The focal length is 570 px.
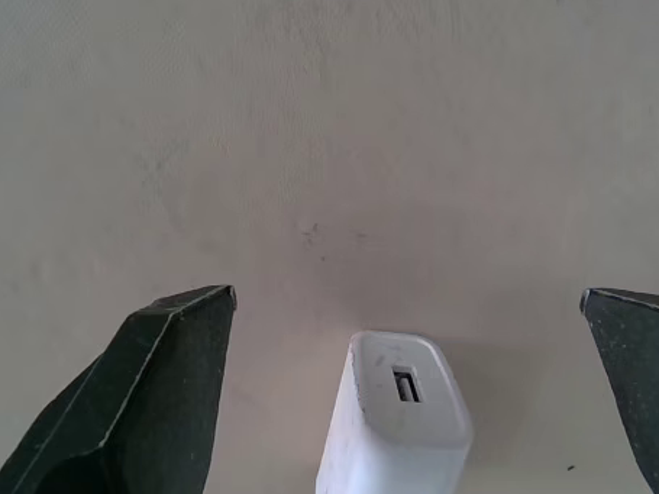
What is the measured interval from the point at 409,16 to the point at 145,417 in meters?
0.090

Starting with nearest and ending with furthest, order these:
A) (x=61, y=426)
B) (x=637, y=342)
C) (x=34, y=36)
(x=61, y=426)
(x=637, y=342)
(x=34, y=36)

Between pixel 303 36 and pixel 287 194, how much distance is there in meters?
0.033

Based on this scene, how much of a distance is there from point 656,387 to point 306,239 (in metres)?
0.077

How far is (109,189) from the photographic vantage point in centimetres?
12.3

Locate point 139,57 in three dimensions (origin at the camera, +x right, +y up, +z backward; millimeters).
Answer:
(-37, 37, -114)

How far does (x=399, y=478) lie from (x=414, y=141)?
0.228 feet

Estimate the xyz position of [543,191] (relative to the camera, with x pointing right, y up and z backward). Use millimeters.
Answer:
(51, 13, -133)

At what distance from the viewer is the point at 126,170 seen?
12.2cm

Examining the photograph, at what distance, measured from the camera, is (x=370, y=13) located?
0.375 ft

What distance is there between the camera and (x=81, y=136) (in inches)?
4.70

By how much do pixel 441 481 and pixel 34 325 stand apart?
97 millimetres

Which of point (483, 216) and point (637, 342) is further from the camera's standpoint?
point (483, 216)

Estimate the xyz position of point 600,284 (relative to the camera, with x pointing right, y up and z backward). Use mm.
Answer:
(70, -10, -143)

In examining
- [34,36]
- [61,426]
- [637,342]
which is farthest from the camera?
[34,36]

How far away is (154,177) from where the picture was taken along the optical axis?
0.123 meters

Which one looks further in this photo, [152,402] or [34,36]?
[34,36]

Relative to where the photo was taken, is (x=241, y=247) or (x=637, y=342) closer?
(x=637, y=342)

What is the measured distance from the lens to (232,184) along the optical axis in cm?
12.5

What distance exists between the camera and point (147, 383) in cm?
6.8

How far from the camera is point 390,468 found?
9.8 centimetres

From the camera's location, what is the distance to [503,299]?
0.468ft

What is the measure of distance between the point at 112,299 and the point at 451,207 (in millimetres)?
81
